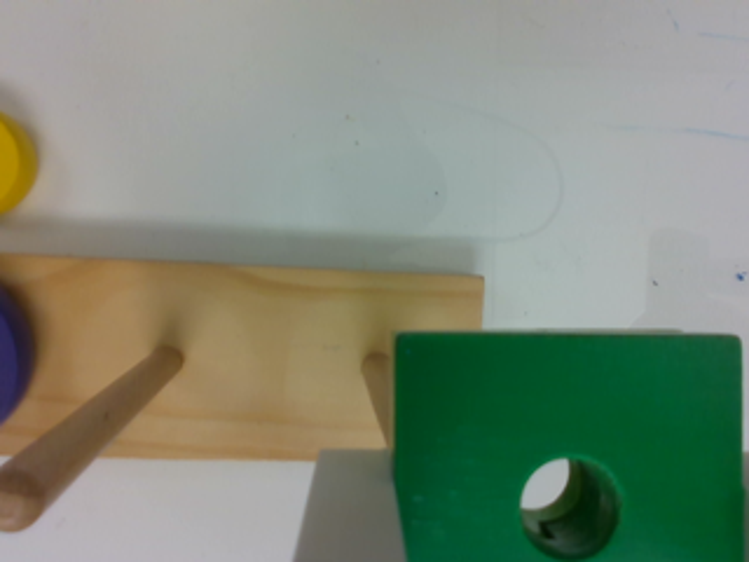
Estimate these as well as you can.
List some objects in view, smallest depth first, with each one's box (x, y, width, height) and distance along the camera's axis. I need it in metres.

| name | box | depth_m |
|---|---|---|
| blue round block | [0, 290, 33, 134] | 0.294 |
| yellow round block | [0, 112, 37, 101] | 0.308 |
| wooden peg board | [0, 255, 482, 204] | 0.316 |

